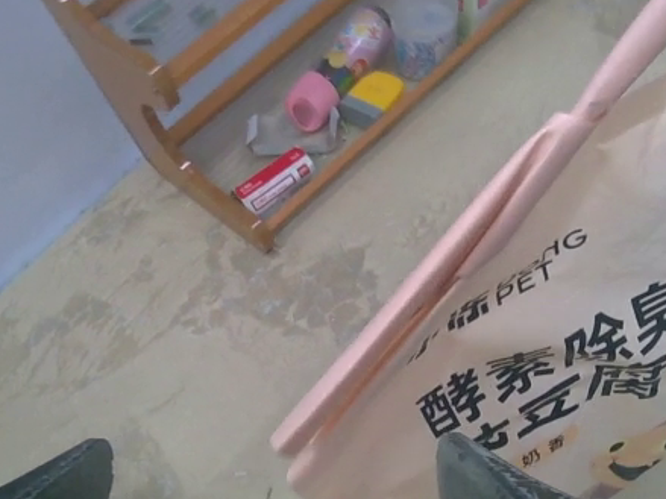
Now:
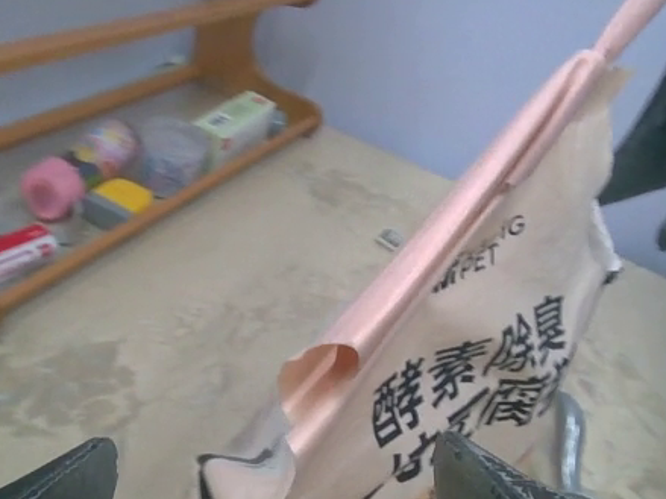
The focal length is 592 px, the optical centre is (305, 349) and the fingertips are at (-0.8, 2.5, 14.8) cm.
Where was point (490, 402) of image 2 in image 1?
[597, 381]
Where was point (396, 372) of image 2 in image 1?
[441, 384]
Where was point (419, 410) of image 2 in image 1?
[480, 405]
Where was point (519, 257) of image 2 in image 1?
[587, 264]
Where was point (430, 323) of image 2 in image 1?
[462, 349]
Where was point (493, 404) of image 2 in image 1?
[602, 381]
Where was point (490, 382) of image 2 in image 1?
[581, 370]
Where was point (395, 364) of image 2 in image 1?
[435, 381]
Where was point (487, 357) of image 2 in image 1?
[559, 356]
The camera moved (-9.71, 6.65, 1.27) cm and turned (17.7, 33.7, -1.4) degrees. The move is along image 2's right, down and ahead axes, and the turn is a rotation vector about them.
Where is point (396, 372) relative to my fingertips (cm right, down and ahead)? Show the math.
Same point in image 1: (441, 384)
Lens distortion: small
Corrected for the turn = (441, 384) rotated by (-17.7, -33.7, 1.4) degrees = (71, 588)
Parallax in x = 71 − 396 = -325 px
Pixels from centre = 71 − 305 = -234 px
Depth = (focal length × move right − pixels from centre × move ahead) / parallax = (592 × (-9.71) − (-234) × 1.27) / (-325) = (-5748.32 − (-297.18)) / (-325) = -5451.14 / (-325) = 16.8 cm
Right of the camera = (x − centre x) × depth / focal length = (396 − 305) × 16.8 / 592 = 2.6 cm
Down from the camera = (y − centre y) × depth / focal length = (372 − 349) × 16.8 / 592 = 0.7 cm
From the fingertips = (right, down, depth) − fingertips = (2.6, 0.7, 16.8) − (-0.8, 2.5, 14.8) = (3.4, -1.8, 2.0) cm
Would the fingertips close on that exact spot? no
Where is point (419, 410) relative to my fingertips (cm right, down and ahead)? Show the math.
Same point in image 1: (480, 405)
Lens distortion: small
Corrected for the turn = (480, 405) rotated by (-17.7, -33.7, 1.4) degrees = (114, 608)
Parallax in x = 114 − 419 = -305 px
Pixels from centre = 114 − 305 = -191 px
Depth = (focal length × move right − pixels from centre × move ahead) / parallax = (592 × (-9.71) − (-191) × 1.27) / (-305) = (-5748.32 − (-242.57)) / (-305) = -5505.75 / (-305) = 18.1 cm
Right of the camera = (x − centre x) × depth / focal length = (419 − 305) × 18.1 / 592 = 3.5 cm
Down from the camera = (y − centre y) × depth / focal length = (410 − 349) × 18.1 / 592 = 1.9 cm
From the fingertips = (right, down, depth) − fingertips = (3.5, 1.9, 18.1) − (-0.8, 2.5, 14.8) = (4.3, -0.6, 3.3) cm
Would the fingertips close on that exact spot? no
